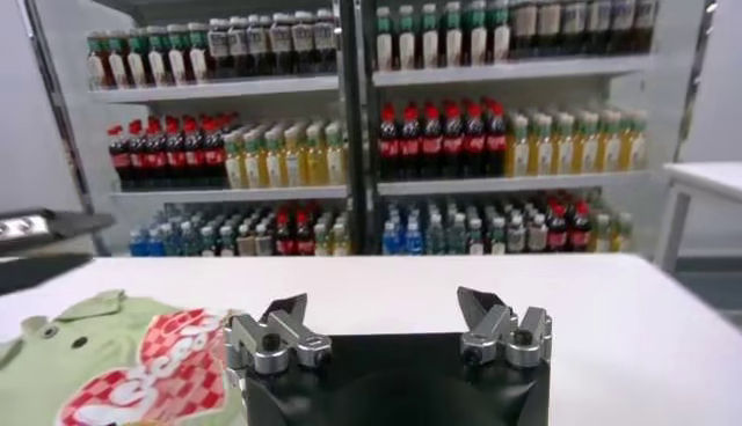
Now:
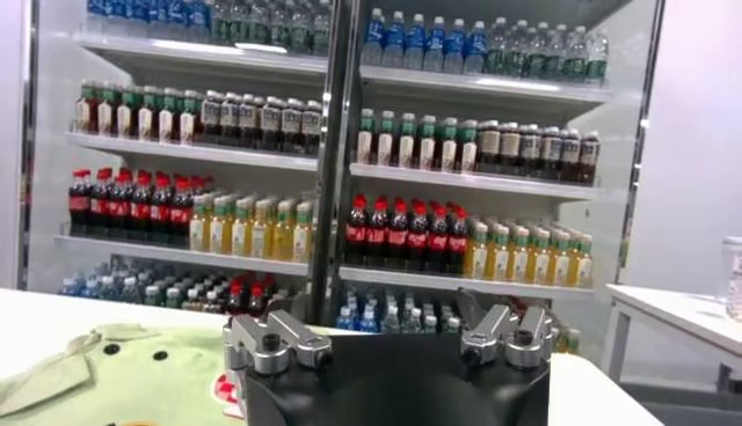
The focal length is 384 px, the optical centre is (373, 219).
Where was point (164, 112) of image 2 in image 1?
[173, 53]
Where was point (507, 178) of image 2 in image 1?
[547, 61]
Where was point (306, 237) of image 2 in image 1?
[340, 159]
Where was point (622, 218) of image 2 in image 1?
[685, 84]
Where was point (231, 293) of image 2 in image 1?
[278, 223]
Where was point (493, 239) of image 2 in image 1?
[534, 132]
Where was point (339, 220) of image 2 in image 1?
[369, 135]
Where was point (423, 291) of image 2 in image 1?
[465, 195]
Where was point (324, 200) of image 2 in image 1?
[350, 116]
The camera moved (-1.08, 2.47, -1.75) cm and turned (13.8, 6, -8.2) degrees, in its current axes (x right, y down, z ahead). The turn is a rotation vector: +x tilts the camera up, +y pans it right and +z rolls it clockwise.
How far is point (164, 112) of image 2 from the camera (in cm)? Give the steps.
In image 1: (173, 53)
Lens distortion: small
With the camera's turn undone = (173, 53) rotated by (-13.8, -6, 8.2) degrees = (157, 120)
Parallax in y = 120 - 112 = 8 px, too small to triangulate
Estimated depth ~ 132.9 cm
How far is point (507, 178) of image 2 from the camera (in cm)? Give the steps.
In image 1: (547, 61)
Lens distortion: small
With the camera's turn undone = (547, 61) rotated by (-13.8, -6, 8.2) degrees = (505, 186)
Parallax in y = 186 - 178 = 8 px, too small to triangulate
Estimated depth ~ 134.3 cm
